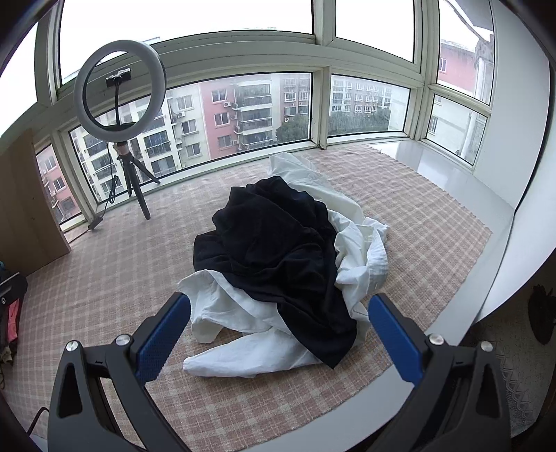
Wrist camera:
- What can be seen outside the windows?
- Apartment buildings
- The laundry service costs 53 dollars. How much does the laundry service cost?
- The laundry service costs 53 dollars.
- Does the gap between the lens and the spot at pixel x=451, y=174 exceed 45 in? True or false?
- False.
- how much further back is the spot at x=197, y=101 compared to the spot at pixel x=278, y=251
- It's 8.7 in deeper.
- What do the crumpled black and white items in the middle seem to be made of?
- Fabric
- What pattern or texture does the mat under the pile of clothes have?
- A fine woven texture
